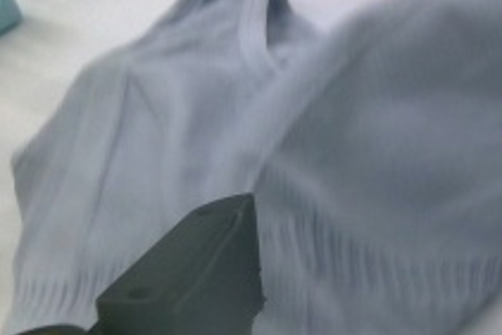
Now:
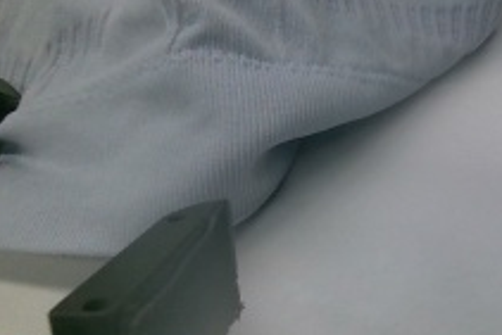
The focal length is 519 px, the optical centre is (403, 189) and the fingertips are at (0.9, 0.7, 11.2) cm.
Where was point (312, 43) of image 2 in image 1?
out of view
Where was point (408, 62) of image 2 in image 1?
[427, 333]
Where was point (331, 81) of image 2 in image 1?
out of view
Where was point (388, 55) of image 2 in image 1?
[409, 330]
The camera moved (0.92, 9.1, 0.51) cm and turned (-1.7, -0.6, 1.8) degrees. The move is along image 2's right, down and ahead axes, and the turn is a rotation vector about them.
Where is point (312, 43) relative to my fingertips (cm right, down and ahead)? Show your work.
Same point in image 1: out of view, so can't triangulate
Depth ≈ 17.0 cm
Right of the camera = (x - centre x) * depth / focal length = (312 - 403) * 17.0 / 519 = -3.0 cm
Down from the camera = (y - centre y) * depth / focal length = (43 - 189) * 17.0 / 519 = -4.8 cm
Offset = (right, down, depth) - fingertips = (-3.0, -4.8, 17.0) - (0.9, 0.7, 11.2) = (-3.9, -5.5, 5.8) cm
Between the fingers? no
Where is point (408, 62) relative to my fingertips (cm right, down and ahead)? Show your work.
Same point in image 1: (427, 333)
Lens distortion: small
Corrected for the turn = (427, 333) rotated by (1.7, 0.6, -1.8) degrees = (436, 316)
Shift in y = 316 - 62 = 254 px
Pixels from centre = 316 - 189 = 127 px
Depth = (focal length * move down - pixels from centre * move ahead) / shift = (519 * 9.1 - 127 * 0.51) / 254 = (4722.9 - 64.77) / 254 = 4658.13 / 254 = 18.3 cm
Right of the camera = (x - centre x) * depth / focal length = (408 - 403) * 18.3 / 519 = 0.2 cm
Down from the camera = (y - centre y) * depth / focal length = (62 - 189) * 18.3 / 519 = -4.5 cm
Offset = (right, down, depth) - fingertips = (0.2, -4.5, 18.3) - (0.9, 0.7, 11.2) = (-0.7, -5.2, 7.1) cm
Between the fingers? no
